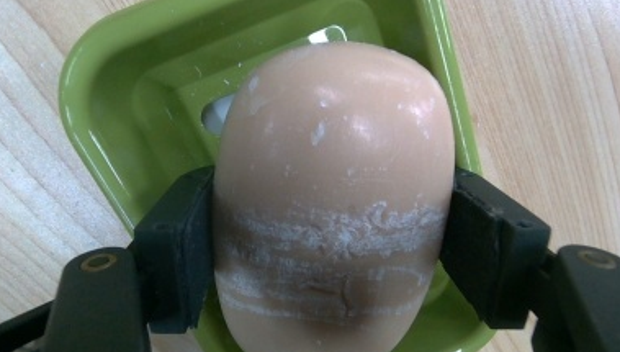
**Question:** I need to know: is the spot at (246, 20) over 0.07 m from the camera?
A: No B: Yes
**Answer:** B

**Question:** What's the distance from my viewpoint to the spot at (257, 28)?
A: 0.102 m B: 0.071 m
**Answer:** A

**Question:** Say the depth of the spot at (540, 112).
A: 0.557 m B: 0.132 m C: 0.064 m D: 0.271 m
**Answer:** B

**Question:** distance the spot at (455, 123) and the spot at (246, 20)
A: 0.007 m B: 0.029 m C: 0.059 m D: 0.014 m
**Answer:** C

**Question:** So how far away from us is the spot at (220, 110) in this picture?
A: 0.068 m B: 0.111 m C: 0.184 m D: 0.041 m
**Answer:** B

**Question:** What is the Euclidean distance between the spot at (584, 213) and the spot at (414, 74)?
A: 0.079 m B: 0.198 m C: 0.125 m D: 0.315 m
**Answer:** C

